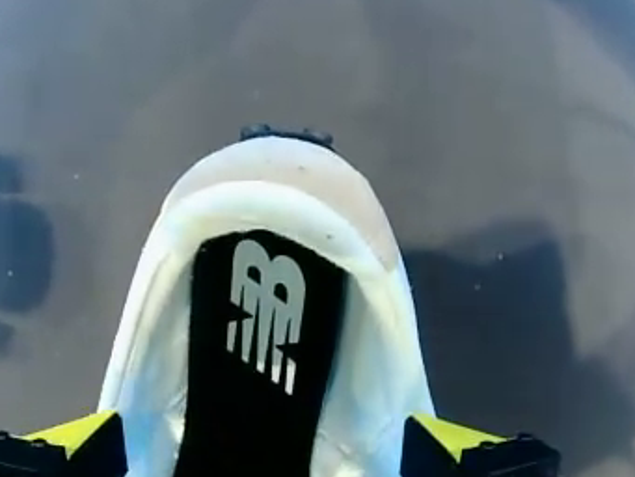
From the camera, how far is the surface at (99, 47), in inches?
8
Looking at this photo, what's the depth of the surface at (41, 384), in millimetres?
183
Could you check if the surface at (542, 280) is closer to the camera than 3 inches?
Nope.
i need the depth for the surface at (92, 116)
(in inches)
8
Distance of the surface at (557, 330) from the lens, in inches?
8
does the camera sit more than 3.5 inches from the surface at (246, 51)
Yep.
